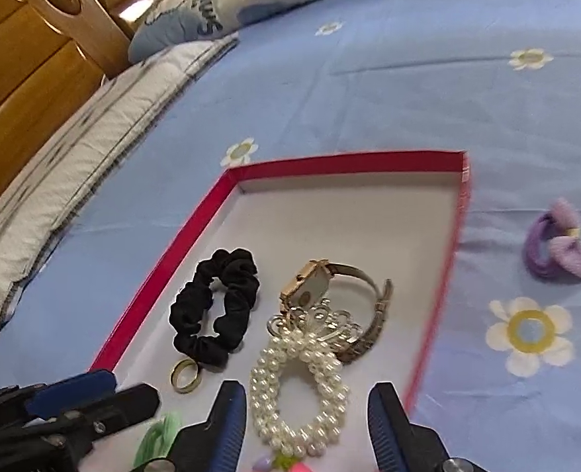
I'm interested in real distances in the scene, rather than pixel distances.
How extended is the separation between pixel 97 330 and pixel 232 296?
16.2cm

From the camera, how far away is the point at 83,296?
388 millimetres

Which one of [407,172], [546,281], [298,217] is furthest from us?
[298,217]

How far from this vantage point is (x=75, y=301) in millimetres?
389

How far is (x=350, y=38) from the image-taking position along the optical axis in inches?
21.00

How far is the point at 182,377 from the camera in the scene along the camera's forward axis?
9.82 inches

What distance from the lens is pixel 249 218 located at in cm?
34.2

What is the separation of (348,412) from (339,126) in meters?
0.273

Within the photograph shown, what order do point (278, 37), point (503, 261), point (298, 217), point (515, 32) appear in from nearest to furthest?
1. point (503, 261)
2. point (298, 217)
3. point (515, 32)
4. point (278, 37)

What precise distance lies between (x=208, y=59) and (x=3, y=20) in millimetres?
610

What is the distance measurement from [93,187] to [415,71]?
1.571 ft

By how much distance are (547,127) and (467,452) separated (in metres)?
0.245

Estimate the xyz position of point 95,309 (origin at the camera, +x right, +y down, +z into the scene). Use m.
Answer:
(-0.189, 0.066, 0.358)

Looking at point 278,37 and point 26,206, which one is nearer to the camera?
point 26,206

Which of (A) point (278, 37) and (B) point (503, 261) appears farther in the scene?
(A) point (278, 37)

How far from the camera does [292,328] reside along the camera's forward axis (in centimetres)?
21.8

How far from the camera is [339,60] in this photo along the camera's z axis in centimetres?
48.9

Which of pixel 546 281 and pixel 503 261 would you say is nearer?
pixel 546 281

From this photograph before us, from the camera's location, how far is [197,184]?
428 millimetres

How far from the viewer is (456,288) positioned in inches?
8.35

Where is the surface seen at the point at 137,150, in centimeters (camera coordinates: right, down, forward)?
(-23.9, -13.9, 60.4)

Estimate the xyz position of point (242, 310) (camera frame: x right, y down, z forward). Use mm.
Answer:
(-30, 46, 254)

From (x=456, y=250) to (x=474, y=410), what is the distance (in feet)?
0.329
